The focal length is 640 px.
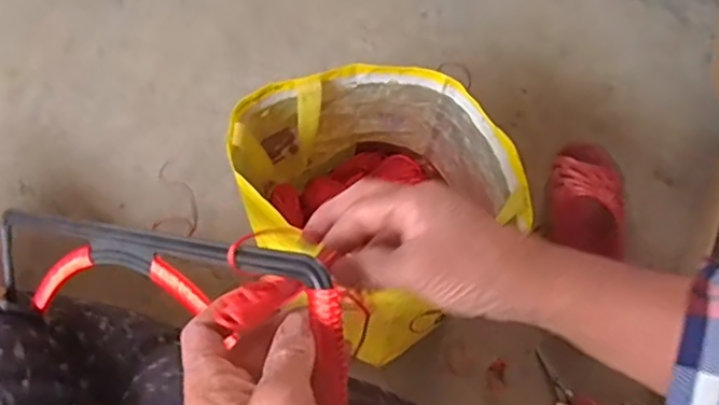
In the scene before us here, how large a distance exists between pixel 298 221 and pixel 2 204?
1.229 ft

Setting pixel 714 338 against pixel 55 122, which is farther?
pixel 55 122

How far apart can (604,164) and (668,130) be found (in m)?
0.110

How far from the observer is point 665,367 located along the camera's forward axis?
1.171 feet

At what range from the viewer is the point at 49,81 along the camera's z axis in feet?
2.935

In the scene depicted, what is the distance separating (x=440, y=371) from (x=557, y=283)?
0.411 metres

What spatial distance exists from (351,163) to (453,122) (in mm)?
153

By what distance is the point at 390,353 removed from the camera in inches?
29.37

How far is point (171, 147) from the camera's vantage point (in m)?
0.853

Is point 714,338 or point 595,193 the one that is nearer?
point 714,338

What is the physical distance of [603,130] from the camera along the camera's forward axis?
85.6 centimetres

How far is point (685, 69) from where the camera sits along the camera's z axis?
88.3 centimetres

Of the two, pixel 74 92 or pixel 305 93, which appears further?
pixel 74 92

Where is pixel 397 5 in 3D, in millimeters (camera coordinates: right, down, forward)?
(55, -287, 933)

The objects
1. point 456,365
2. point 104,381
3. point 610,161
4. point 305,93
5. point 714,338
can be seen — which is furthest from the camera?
point 610,161

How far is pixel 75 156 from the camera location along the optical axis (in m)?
0.833

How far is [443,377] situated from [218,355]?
1.499ft

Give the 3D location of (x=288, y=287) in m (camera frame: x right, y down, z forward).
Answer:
(-0.041, 0.049, 0.376)

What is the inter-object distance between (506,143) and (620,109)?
1.177 ft

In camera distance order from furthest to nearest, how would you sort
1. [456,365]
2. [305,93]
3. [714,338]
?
[456,365] → [305,93] → [714,338]

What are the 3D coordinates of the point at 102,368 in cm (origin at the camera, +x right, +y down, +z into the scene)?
(-21.1, 13.7, 53.2)

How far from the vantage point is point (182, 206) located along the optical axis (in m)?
0.820

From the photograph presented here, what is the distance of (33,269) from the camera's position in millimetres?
793
